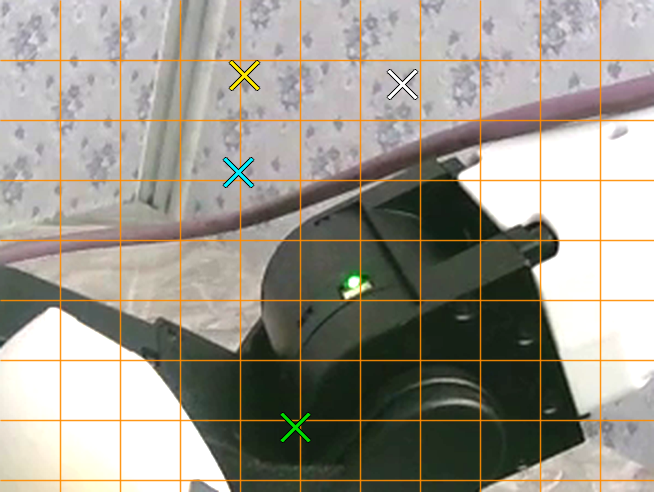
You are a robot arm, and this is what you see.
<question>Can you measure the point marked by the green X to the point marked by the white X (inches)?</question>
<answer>Approx. 26.4 inches</answer>
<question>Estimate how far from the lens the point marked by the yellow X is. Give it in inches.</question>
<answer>Approx. 36.5 inches</answer>
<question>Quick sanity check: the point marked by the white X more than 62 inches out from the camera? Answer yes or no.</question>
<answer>No</answer>
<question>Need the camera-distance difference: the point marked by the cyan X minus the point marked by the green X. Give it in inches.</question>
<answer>Approx. 29.6 inches</answer>
